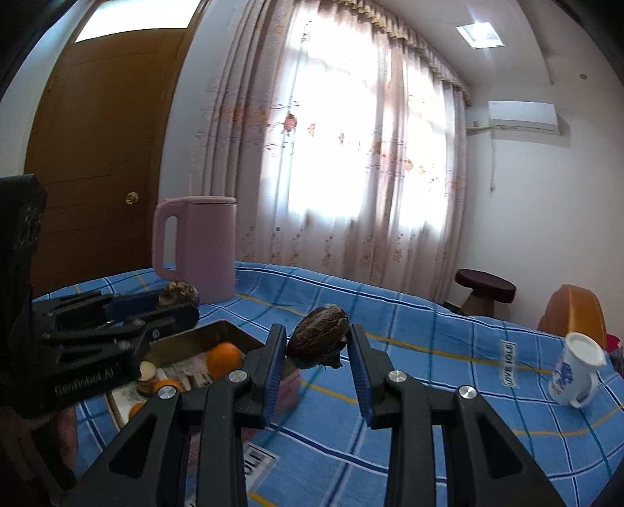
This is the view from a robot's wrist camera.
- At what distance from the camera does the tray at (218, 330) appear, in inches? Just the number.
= 12.3
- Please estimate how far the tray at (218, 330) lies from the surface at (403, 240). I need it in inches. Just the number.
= 65.2
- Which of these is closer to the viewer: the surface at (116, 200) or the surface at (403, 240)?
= surface at (116, 200)
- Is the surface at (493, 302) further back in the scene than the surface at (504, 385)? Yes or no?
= Yes
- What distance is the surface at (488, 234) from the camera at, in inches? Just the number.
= 76.8
